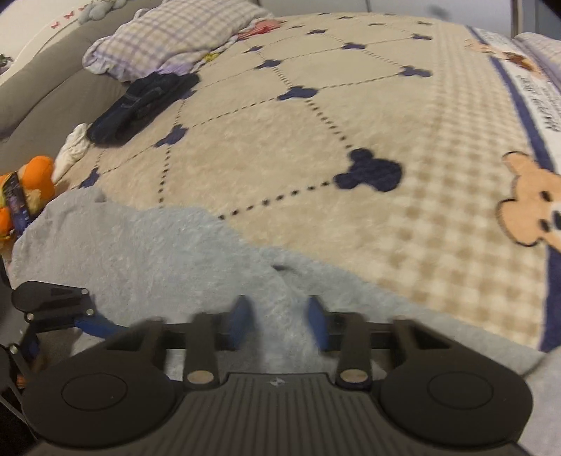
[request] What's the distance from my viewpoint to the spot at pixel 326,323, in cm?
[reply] Estimated at 9.4 centimeters.
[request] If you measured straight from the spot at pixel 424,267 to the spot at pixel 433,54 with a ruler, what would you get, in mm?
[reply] roughly 652 millimeters
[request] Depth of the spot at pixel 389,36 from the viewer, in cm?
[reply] The spot at pixel 389,36 sits about 62.3 centimeters away.
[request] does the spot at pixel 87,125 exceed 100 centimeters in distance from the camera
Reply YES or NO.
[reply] NO.
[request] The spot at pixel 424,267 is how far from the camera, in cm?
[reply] The spot at pixel 424,267 sits about 17.8 centimeters away.
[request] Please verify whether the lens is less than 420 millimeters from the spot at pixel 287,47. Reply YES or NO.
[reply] NO.
